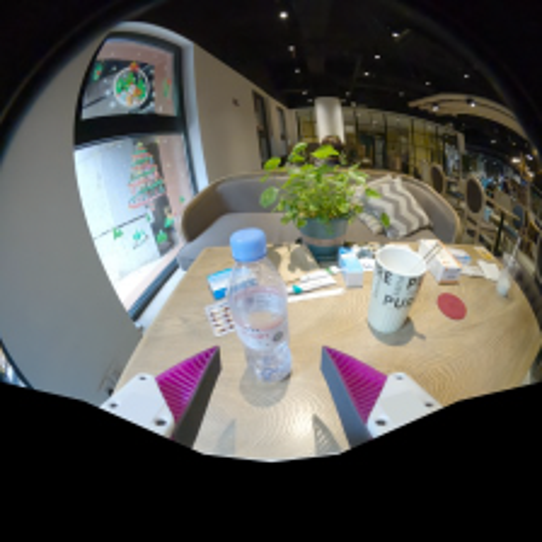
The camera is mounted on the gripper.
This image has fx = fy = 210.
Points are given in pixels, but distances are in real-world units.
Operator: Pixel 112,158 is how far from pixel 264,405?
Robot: Approximately 1246 millimeters.
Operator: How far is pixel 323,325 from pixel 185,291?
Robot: Approximately 340 millimeters.
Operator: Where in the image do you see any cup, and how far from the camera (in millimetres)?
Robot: 398,289, 269 millimeters
